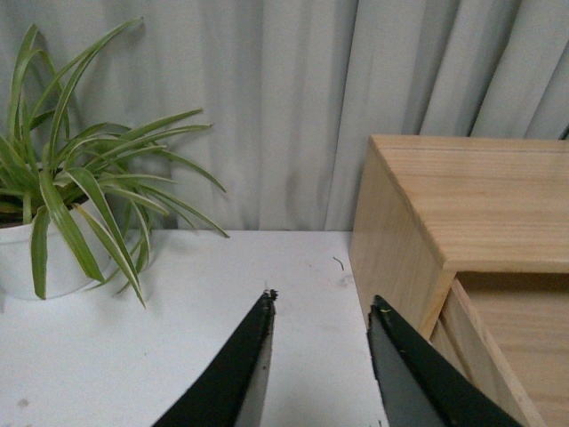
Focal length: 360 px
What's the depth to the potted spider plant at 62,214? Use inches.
14.8 in.
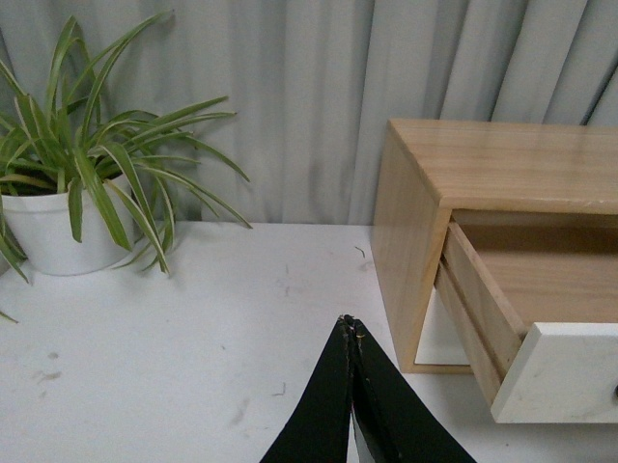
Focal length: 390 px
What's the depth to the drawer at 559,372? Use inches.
8.1 in.
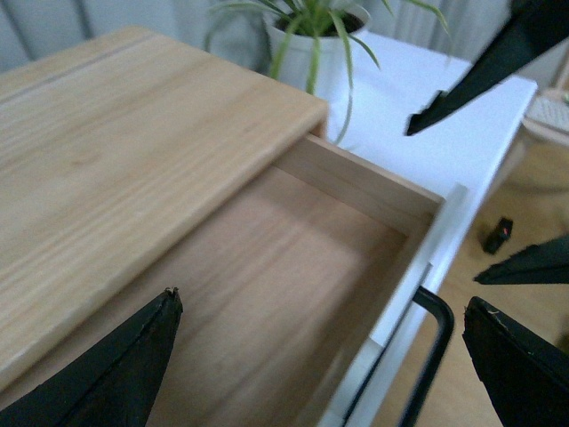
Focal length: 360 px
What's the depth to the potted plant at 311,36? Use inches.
22.6 in.
